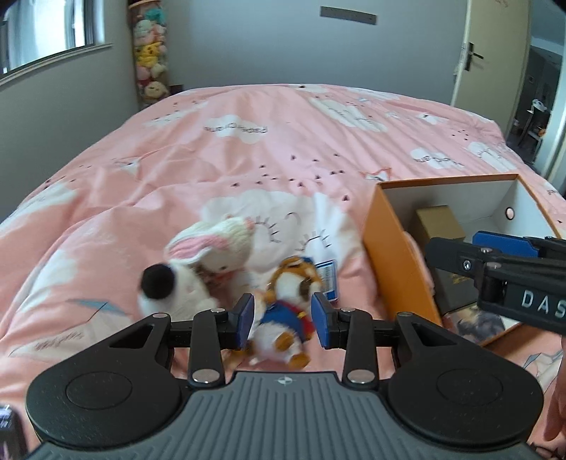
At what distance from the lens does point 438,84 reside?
1.628 m

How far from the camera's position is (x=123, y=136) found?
63.1 centimetres

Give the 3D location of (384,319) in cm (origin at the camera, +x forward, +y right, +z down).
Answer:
(30.5, 12.6, 10.4)

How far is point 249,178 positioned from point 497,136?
1.200 meters

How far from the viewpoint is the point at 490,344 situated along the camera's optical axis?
0.762ft

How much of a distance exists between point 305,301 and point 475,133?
1.081m

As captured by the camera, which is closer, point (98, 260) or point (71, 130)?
point (98, 260)

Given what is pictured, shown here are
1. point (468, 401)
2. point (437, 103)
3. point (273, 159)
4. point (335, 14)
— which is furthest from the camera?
point (335, 14)

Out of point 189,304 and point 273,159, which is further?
point 273,159

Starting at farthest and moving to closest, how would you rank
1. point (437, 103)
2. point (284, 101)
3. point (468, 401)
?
point (437, 103) → point (284, 101) → point (468, 401)

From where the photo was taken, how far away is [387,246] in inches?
11.62

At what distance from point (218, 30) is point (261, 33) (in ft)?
1.075

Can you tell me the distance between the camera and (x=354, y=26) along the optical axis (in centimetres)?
143.6

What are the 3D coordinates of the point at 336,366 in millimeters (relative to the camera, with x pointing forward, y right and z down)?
(249, 53, 135)

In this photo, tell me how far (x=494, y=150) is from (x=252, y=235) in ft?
3.070

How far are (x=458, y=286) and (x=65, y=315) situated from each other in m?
0.427

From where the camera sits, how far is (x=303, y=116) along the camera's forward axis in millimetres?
653

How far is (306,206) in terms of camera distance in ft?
1.349

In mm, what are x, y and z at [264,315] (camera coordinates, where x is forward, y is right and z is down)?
(257, -20, 79)

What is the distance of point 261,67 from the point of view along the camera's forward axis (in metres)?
1.706

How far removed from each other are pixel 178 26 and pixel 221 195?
6.479 ft

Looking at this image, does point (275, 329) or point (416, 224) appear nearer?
point (275, 329)

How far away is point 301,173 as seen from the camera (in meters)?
0.503
